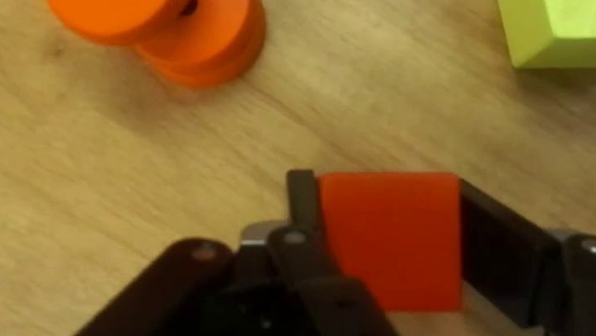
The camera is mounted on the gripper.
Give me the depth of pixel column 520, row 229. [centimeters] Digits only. 13.2
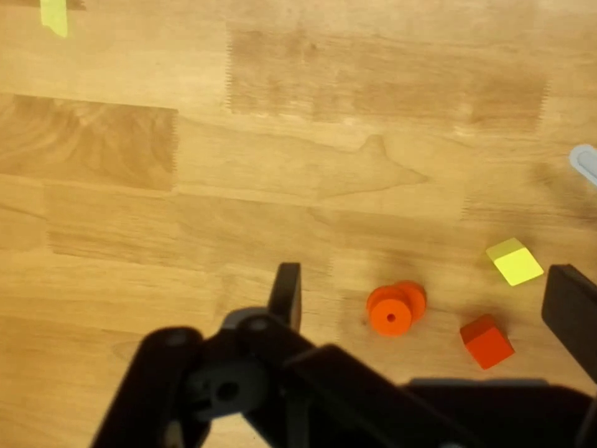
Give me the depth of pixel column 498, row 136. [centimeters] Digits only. 37.7
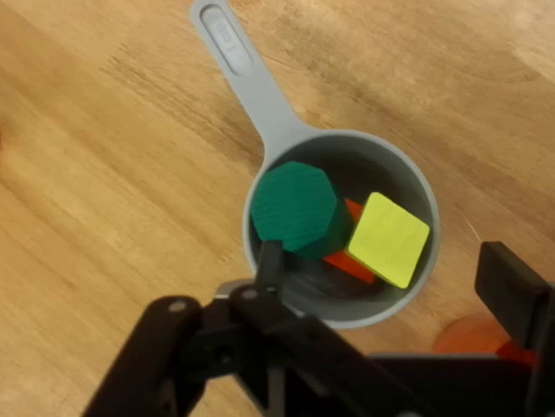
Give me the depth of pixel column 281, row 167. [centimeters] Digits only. 18.4
